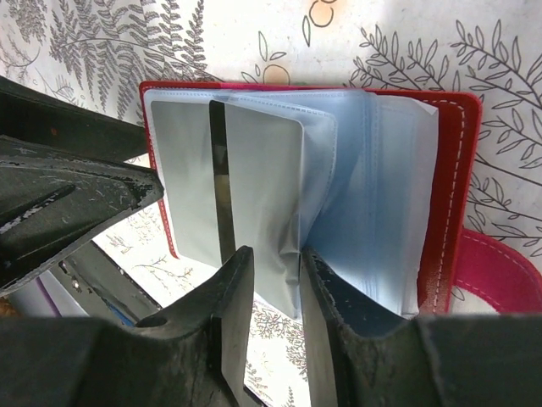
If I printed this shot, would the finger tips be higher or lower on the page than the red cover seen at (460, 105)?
In the shot, the finger tips appear lower than the red cover seen at (460, 105).
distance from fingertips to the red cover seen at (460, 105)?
The gap is 85mm.
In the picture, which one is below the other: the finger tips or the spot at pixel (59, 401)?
In the picture, the spot at pixel (59, 401) is below the finger tips.
